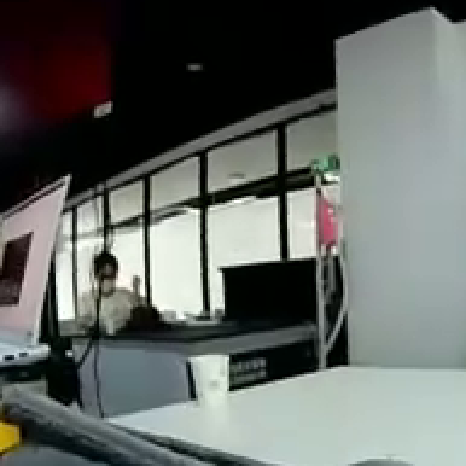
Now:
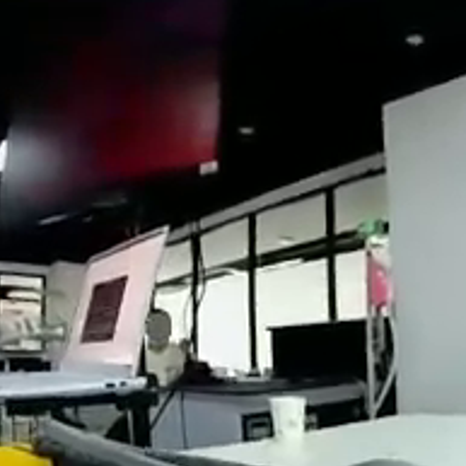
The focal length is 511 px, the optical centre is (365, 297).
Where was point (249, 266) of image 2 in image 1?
[202, 205]
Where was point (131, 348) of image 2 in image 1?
[33, 313]
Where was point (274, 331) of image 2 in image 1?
[225, 272]
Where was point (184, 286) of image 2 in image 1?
[137, 226]
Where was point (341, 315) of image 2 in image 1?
[293, 253]
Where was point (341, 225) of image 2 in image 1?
[293, 162]
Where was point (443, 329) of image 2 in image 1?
[394, 270]
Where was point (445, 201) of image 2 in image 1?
[398, 138]
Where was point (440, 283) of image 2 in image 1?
[392, 223]
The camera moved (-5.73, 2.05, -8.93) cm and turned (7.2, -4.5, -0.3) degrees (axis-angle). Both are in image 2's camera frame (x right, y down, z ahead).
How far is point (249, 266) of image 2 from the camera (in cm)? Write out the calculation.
Match in image 1: (202, 205)
Lens distortion: too large to triangulate
Depth ≈ 485.7 cm
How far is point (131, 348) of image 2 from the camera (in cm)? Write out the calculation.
Match in image 1: (33, 313)
Lens distortion: too large to triangulate
Depth ≈ 71.9 cm
